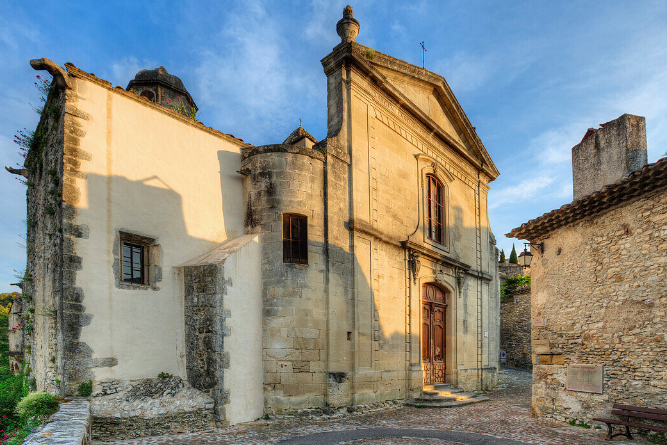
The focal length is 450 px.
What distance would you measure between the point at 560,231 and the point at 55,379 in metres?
9.02

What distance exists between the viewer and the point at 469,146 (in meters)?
15.8

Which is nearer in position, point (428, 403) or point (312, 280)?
point (312, 280)

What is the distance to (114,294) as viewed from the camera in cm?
707

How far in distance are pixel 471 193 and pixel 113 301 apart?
40.2 feet

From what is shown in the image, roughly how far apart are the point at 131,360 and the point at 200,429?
1.55 metres

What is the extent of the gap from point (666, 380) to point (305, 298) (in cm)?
586

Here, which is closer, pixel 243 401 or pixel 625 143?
pixel 243 401

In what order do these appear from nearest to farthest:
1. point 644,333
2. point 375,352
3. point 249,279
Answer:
point 644,333 < point 249,279 < point 375,352

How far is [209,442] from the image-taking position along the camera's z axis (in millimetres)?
6378

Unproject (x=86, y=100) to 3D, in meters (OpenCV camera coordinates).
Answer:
(-3.97, -1.95, 7.19)

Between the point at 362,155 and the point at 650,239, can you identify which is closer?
the point at 650,239

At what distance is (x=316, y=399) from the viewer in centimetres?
867

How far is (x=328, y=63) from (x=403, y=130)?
2968 millimetres

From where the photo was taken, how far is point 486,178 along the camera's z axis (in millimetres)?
16704

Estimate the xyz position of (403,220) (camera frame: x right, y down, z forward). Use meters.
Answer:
(1.86, -0.05, 11.81)

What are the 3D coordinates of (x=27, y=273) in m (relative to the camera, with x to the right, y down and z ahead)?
(-6.79, 1.12, 9.95)

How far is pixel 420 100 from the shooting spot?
13300 millimetres

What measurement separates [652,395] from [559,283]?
8.14 feet

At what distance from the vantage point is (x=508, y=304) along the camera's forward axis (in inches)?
850

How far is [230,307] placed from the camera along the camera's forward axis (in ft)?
25.8

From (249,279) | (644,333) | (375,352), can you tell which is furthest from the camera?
(375,352)

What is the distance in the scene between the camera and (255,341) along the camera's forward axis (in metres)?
8.33
